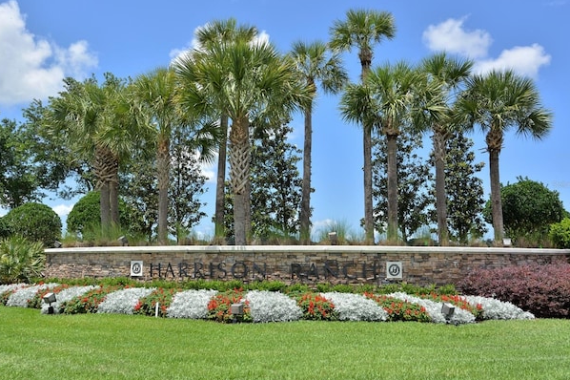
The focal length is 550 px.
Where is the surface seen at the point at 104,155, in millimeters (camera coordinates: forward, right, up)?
(20642, -6862, 1322)

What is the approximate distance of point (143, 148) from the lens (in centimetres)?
1992

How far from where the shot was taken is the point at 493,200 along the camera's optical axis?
17160 millimetres

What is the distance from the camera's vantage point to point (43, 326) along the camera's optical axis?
35.0 ft

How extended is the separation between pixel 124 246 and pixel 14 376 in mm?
10018

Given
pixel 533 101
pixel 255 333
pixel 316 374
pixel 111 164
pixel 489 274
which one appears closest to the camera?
pixel 316 374

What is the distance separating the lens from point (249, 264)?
14.3 m

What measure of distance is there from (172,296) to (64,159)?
72.9ft

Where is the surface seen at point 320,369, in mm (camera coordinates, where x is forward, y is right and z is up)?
(6707, 438, -2201)

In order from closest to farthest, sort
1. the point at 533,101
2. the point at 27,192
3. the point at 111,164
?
the point at 533,101
the point at 111,164
the point at 27,192

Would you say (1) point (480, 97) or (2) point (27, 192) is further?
(2) point (27, 192)

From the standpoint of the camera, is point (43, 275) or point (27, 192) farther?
point (27, 192)

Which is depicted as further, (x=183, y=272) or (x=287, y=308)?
(x=183, y=272)

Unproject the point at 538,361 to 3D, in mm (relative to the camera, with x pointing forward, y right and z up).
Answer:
(7310, 3371, -2279)

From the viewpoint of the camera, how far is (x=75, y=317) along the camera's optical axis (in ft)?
38.3

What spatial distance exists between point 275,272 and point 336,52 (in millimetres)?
10108

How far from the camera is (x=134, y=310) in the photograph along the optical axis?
12.0m

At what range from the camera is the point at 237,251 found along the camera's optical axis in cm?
1435

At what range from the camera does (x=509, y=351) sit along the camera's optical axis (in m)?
8.06

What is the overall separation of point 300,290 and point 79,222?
39.7 ft

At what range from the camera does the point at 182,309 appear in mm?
11512

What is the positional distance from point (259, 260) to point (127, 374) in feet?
25.8

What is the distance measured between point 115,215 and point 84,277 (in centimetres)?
425
